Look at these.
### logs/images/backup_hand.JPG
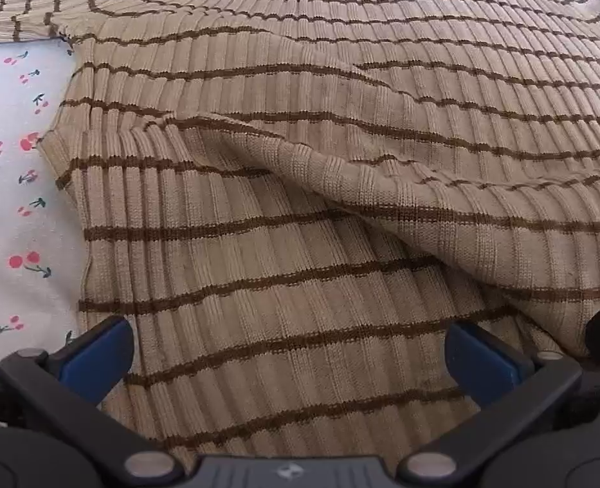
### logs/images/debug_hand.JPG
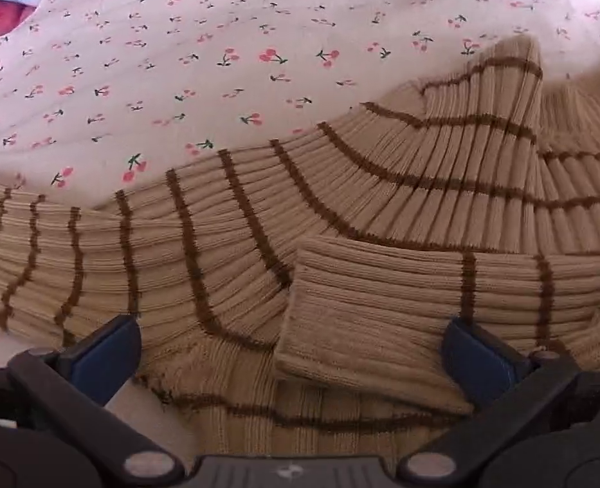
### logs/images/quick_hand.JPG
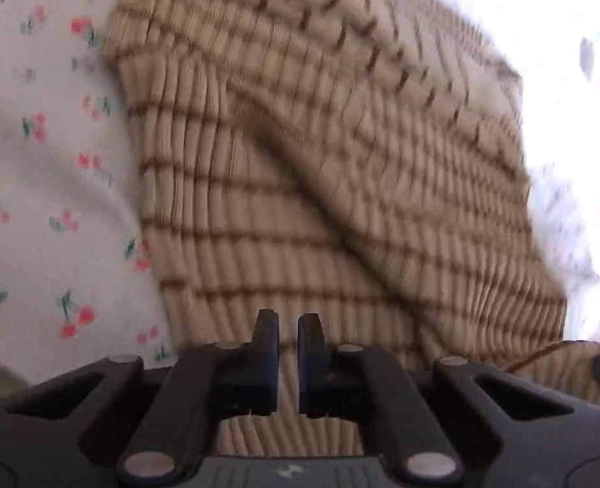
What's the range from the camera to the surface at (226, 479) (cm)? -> Along the camera's viewing axis, the surface at (226, 479) is 5.8 cm out.
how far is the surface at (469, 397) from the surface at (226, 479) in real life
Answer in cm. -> The estimated distance from the surface at (469, 397) to the surface at (226, 479) is 4.5 cm.
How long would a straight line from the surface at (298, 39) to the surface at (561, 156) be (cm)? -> Measured point to point, the surface at (298, 39) and the surface at (561, 156) are 39.1 cm apart.
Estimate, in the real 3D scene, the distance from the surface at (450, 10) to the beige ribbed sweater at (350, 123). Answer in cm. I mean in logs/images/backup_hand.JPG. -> The vector from the surface at (450, 10) to the beige ribbed sweater at (350, 123) has a length of 13.7 cm.
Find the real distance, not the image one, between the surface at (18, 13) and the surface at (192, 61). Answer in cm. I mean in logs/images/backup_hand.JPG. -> The distance of the surface at (18, 13) from the surface at (192, 61) is about 15.4 cm.
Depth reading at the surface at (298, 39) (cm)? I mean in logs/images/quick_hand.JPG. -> Measured from the camera, the surface at (298, 39) is 27.9 cm away.
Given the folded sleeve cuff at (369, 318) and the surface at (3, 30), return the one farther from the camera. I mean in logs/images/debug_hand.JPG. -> Of the folded sleeve cuff at (369, 318) and the surface at (3, 30), the more remote from the camera is the surface at (3, 30).
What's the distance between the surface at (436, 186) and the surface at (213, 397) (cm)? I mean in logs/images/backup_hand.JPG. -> A string stretched from the surface at (436, 186) to the surface at (213, 397) would measure 11.0 cm.
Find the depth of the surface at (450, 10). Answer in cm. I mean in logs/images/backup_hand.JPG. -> The surface at (450, 10) has a depth from the camera of 27.9 cm.
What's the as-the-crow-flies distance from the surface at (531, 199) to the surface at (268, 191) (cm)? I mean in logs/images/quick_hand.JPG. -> The distance from the surface at (531, 199) to the surface at (268, 191) is 32.3 cm.
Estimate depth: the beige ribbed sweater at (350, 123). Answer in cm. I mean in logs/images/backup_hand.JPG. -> The depth of the beige ribbed sweater at (350, 123) is 21.9 cm.
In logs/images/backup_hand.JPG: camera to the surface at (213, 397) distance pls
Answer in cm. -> The range from the camera to the surface at (213, 397) is 15.4 cm.
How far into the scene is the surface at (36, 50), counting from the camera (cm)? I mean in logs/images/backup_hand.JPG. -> The surface at (36, 50) is at a depth of 25.8 cm.
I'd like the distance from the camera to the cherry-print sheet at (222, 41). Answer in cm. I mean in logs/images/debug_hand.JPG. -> Along the camera's viewing axis, the cherry-print sheet at (222, 41) is 31.6 cm out.
